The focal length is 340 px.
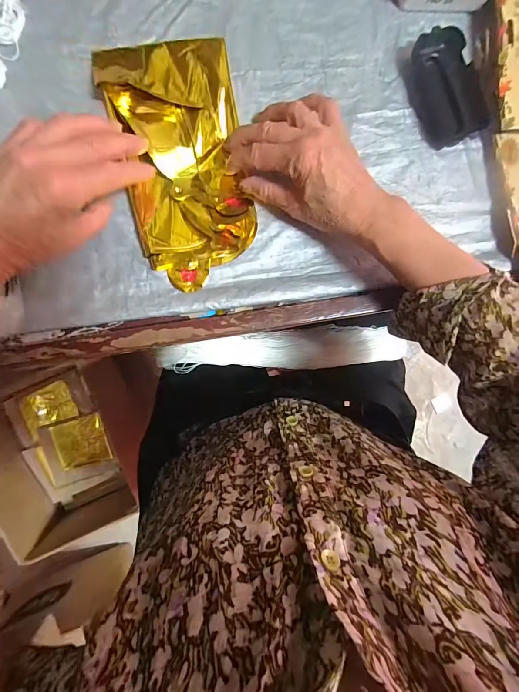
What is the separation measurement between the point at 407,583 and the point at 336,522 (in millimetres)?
49

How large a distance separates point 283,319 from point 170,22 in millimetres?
317

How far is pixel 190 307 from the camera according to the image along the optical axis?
13.28 inches

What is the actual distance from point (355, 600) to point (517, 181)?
0.427 metres

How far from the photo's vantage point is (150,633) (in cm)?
18.5

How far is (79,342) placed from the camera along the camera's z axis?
12.50 inches

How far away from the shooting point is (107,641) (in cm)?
18.9

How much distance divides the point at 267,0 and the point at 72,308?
371mm

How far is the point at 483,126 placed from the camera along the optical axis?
0.361 m

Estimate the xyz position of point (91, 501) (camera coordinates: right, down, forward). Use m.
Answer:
(-0.453, 0.418, 0.921)

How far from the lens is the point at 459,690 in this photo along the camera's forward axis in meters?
0.143

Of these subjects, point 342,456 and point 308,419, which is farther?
point 308,419

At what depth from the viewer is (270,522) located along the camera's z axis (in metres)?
0.224

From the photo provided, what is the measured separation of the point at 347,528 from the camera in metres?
0.216

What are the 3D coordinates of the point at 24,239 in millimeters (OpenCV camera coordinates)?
(-168, -77, 245)

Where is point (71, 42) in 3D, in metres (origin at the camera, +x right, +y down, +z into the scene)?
(-0.182, -0.293, 0.330)

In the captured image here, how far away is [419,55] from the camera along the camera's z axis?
357 mm

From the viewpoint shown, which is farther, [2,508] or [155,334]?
[2,508]

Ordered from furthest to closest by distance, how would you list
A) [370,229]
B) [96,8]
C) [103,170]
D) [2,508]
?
[2,508] > [96,8] > [370,229] > [103,170]

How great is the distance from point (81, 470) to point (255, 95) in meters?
0.941

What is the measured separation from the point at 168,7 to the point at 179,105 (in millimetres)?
101

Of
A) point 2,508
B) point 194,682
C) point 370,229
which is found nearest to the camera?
point 194,682

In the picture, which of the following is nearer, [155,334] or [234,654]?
[234,654]
